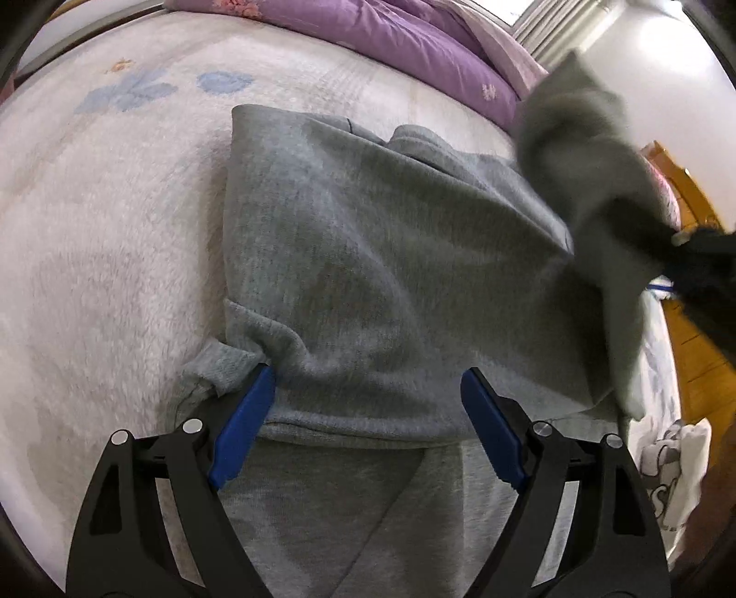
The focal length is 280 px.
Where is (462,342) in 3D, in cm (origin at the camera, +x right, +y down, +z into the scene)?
(5.4, 2.5, 15.8)

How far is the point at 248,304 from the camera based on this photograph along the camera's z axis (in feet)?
0.359

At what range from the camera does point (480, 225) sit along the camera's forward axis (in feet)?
0.549

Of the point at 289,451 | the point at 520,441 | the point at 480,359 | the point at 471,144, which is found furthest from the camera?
the point at 471,144

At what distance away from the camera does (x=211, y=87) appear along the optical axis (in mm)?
163

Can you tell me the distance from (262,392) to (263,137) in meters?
0.126

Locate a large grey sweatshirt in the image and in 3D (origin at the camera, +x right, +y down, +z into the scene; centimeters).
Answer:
(368,257), at (-0.1, -2.1, 13.6)

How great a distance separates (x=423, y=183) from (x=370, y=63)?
1.067 feet

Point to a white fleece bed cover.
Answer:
[101, 257]

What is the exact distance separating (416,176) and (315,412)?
142mm

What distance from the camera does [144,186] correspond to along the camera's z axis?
114 millimetres

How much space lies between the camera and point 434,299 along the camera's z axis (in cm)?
15.7

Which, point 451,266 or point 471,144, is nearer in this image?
point 451,266

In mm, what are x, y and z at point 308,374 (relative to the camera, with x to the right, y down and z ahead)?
(-27, 32, 115)

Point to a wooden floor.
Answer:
[704, 368]

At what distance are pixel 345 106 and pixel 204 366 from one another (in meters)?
0.256

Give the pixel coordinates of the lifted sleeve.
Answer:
(593,193)

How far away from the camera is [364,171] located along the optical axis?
152 mm

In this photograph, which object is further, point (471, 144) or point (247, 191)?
point (471, 144)

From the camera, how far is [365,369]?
0.414 feet

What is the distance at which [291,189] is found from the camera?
4.80 inches
